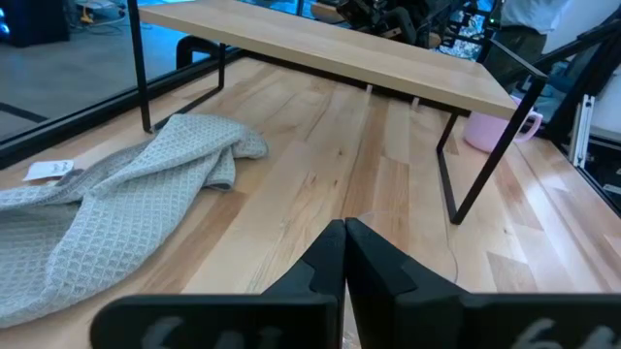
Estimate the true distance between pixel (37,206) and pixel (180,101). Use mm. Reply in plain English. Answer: I'd say 293 millimeters.
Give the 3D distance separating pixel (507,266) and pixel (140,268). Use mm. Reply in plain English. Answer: approx 356 millimeters
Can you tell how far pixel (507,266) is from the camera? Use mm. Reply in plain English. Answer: It's 332 millimeters away.
